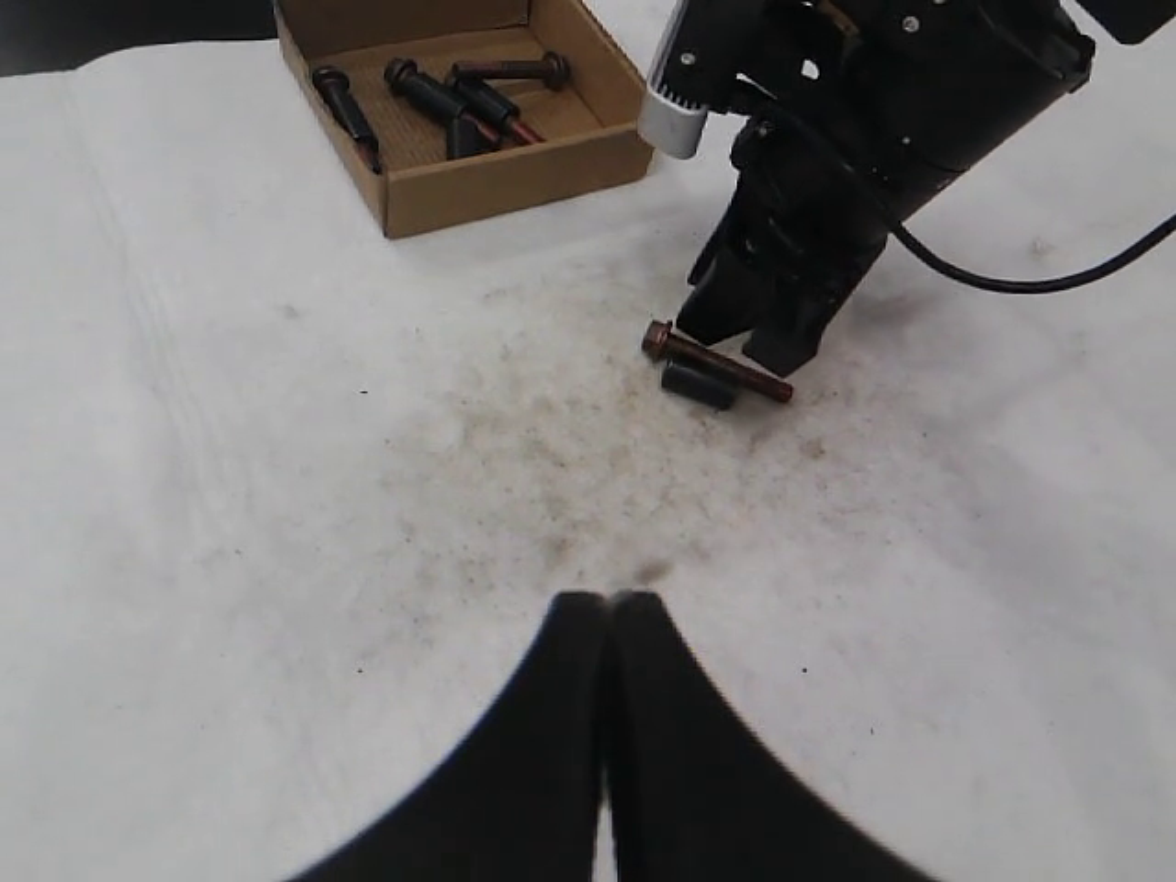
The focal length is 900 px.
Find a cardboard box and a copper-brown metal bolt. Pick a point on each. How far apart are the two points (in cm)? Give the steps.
Cardboard box: at (594, 151), depth ≈ 46.1 cm
Copper-brown metal bolt: at (658, 344), depth ≈ 41.8 cm
Difference in the image plane ≈ 10.5 cm
Depth difference = 46.1 − 41.8 = 4.3 cm
Total distance = √(difference in the image plane² + depth difference²) = √(10.5² + 4.3²) = 11.3 cm
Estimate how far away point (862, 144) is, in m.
0.310
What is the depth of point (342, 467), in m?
0.365
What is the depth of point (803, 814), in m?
0.069
